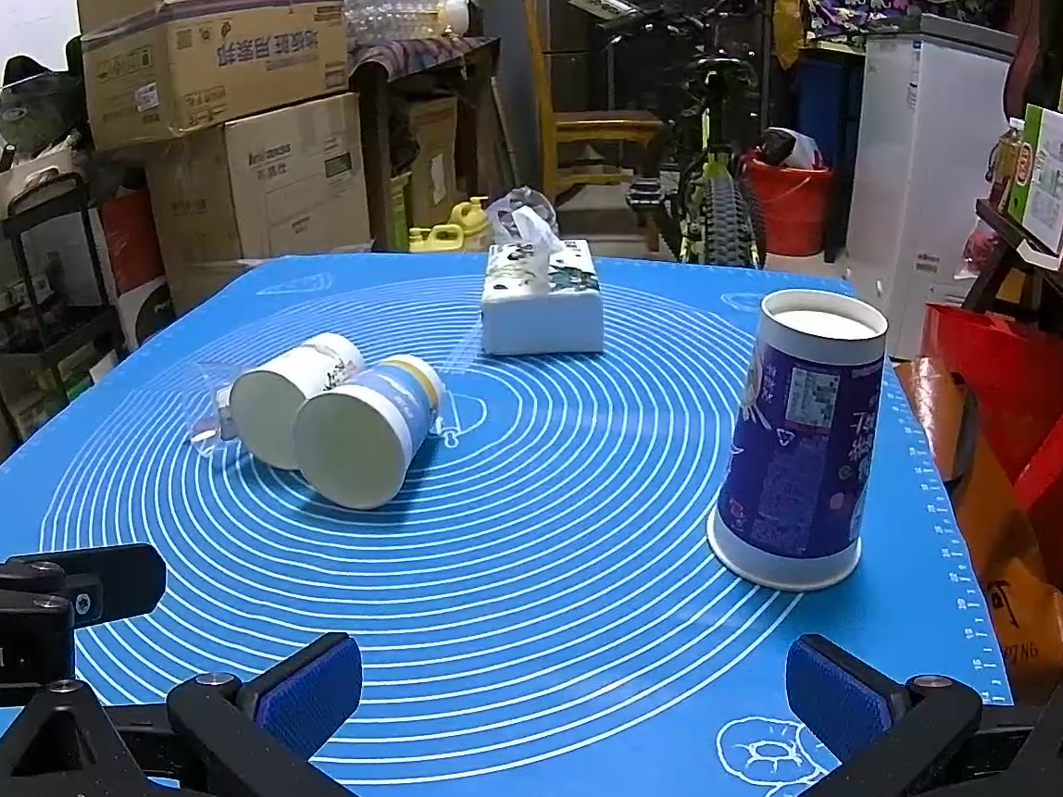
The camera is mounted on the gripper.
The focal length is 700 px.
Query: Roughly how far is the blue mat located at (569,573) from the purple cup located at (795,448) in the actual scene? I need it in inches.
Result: About 5 in, straight-line.
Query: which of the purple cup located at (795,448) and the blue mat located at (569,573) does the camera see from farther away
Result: The blue mat lies farther out.
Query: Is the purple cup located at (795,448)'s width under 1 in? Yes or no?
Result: no
